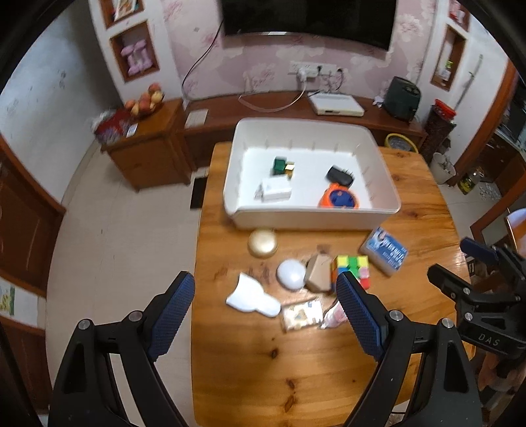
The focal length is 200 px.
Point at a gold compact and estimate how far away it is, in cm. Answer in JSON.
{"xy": [263, 242], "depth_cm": 34.6}
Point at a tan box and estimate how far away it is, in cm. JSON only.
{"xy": [319, 272], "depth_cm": 30.1}
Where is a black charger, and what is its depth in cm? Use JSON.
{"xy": [340, 173], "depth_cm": 40.9}
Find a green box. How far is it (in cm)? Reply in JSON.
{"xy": [279, 164], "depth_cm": 40.6}
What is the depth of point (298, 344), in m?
0.275
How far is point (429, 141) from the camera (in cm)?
107.2
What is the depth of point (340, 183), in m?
0.403
